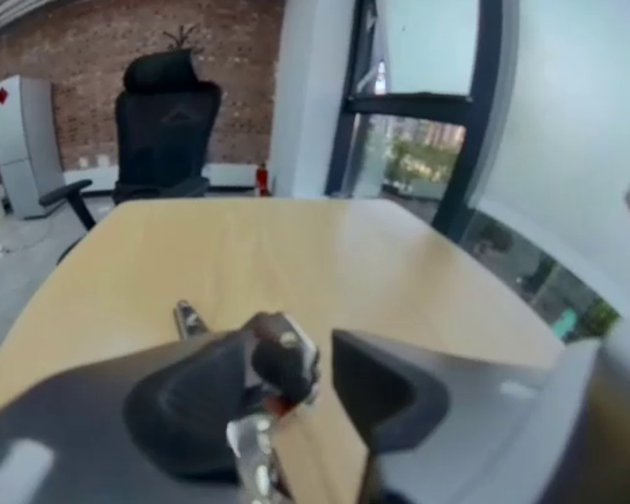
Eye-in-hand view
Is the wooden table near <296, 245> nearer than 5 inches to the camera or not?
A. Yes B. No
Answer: B.
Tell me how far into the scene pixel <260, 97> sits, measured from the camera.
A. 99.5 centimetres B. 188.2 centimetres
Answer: B.
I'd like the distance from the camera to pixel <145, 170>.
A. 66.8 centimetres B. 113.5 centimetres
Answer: A.
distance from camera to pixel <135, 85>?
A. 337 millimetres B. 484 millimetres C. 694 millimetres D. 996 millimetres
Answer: B.
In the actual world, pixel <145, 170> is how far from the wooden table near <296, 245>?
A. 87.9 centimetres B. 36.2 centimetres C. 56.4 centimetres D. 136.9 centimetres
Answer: A.
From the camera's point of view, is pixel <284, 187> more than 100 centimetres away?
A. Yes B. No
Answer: A.
